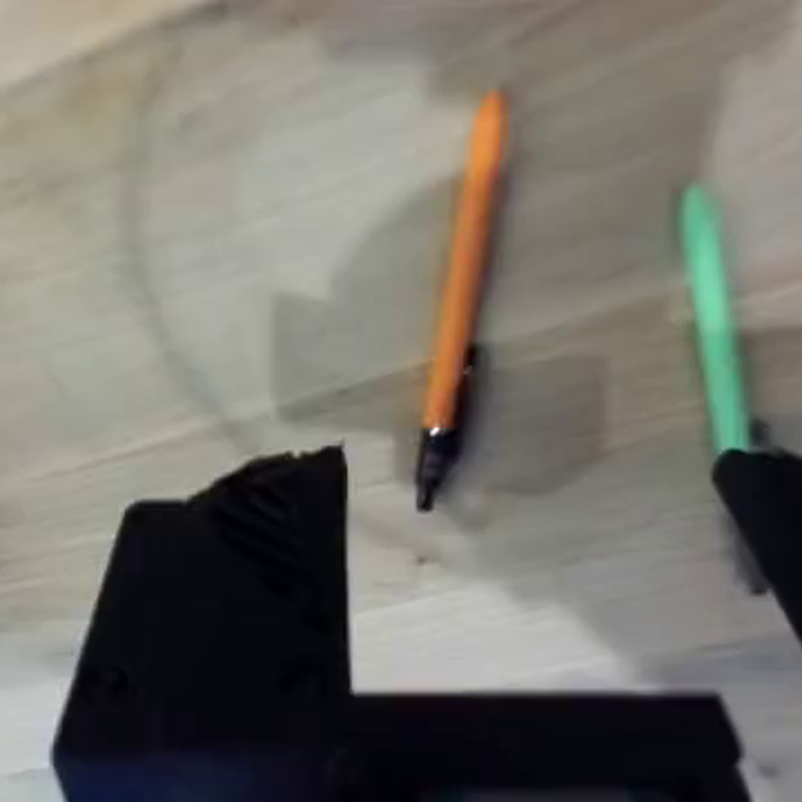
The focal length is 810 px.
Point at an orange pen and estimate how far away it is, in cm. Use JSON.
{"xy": [453, 353], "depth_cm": 27.5}
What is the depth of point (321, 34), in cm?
25.7
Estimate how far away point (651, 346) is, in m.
0.271
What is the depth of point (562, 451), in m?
0.288
